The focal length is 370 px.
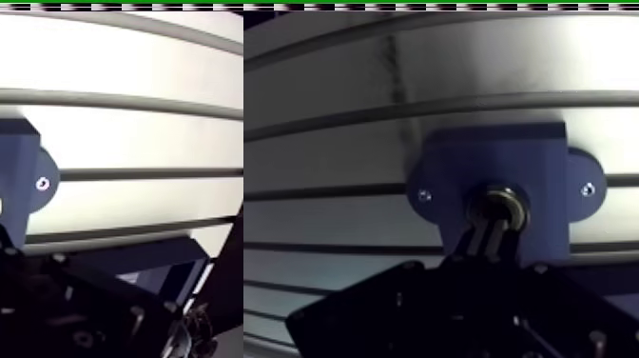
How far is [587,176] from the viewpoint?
0.654 ft

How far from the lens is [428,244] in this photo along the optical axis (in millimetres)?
262

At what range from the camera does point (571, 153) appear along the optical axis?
7.80 inches

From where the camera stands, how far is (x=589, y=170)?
198mm

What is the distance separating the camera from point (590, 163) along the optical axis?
7.71 inches
